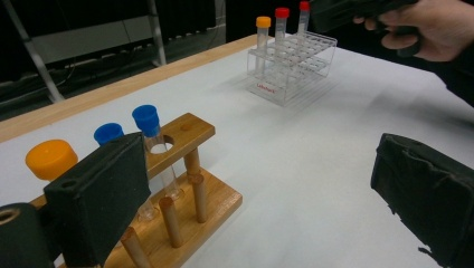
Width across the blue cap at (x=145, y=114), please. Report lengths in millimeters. Around 15 mm, I'd say.
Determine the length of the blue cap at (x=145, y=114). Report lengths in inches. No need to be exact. Looks like 1 in.
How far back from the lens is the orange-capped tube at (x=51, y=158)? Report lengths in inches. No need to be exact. Its depth is about 5 in.
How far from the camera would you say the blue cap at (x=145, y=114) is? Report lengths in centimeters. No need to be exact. Estimated at 16 cm.
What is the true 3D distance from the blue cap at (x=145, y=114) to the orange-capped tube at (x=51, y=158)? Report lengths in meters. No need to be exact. Just about 0.06 m.
